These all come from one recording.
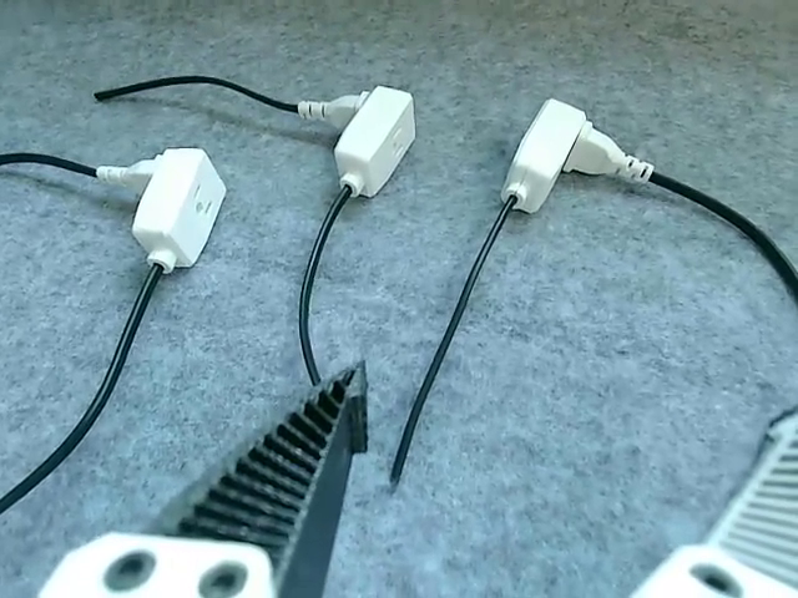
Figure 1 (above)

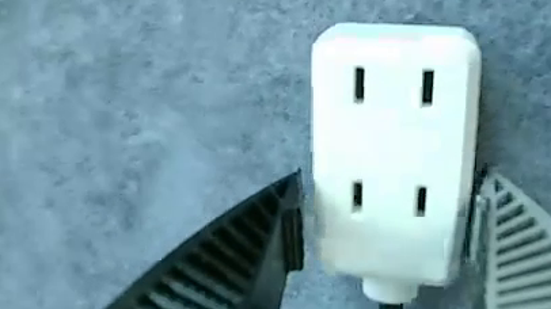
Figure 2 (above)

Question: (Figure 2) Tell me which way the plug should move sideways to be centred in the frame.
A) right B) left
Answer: B

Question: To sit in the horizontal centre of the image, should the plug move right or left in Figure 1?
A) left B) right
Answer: B

